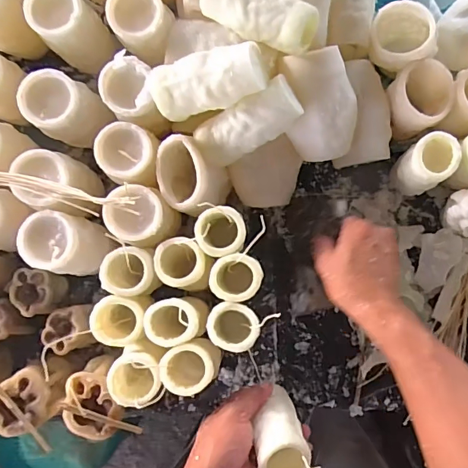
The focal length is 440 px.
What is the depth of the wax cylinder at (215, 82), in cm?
44.5
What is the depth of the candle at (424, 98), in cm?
51.6
